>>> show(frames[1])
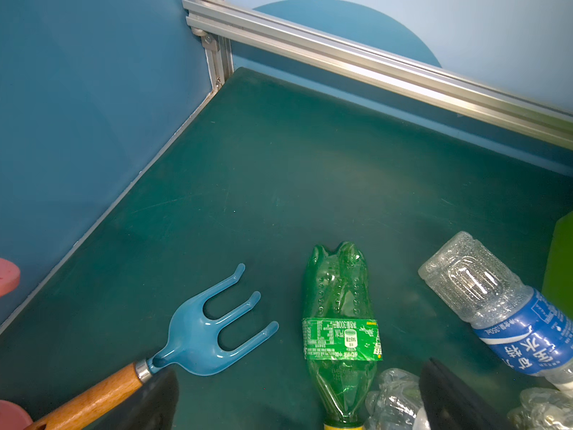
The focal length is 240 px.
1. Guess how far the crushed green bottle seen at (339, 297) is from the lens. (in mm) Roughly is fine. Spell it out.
two hundred eight millimetres
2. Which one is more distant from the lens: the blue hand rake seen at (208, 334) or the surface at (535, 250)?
the surface at (535, 250)
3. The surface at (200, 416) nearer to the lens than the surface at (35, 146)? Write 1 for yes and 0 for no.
1
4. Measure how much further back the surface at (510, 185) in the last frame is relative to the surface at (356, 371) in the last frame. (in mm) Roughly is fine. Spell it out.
one hundred sixty-three millimetres
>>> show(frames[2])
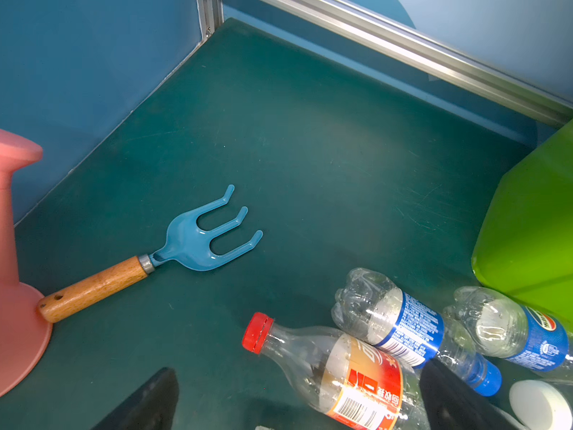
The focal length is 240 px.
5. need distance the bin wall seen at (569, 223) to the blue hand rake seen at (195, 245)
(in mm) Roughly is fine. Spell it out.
three hundred fifty-three millimetres
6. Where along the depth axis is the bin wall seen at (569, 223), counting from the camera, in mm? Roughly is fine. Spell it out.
two hundred six millimetres
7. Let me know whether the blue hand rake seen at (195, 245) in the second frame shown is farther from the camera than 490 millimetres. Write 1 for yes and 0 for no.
0
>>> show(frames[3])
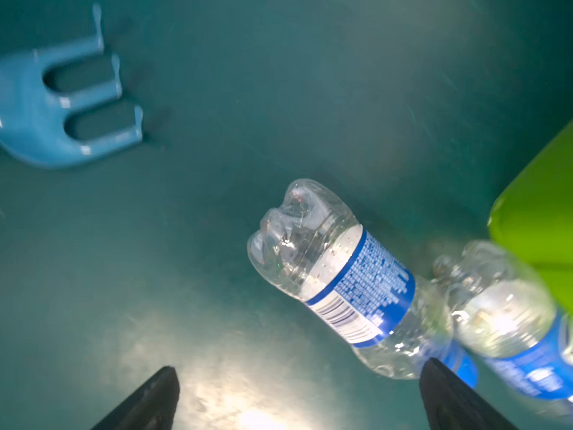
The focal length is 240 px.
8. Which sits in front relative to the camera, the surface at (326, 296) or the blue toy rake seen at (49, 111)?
the surface at (326, 296)
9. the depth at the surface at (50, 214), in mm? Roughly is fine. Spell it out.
one hundred sixty-five millimetres
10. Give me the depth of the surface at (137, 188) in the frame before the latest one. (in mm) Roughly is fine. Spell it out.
two hundred eighty-four millimetres
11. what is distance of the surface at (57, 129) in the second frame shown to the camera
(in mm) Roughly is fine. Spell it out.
two hundred ninety-nine millimetres
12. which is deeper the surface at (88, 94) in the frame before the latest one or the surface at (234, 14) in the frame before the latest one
the surface at (234, 14) in the frame before the latest one
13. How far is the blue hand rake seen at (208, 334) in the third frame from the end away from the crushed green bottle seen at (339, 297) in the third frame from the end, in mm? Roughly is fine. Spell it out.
one hundred twenty-four millimetres
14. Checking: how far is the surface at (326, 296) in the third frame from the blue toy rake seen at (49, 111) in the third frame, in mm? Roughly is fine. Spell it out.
two hundred three millimetres
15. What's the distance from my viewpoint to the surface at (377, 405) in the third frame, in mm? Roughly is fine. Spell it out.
one hundred seventy millimetres
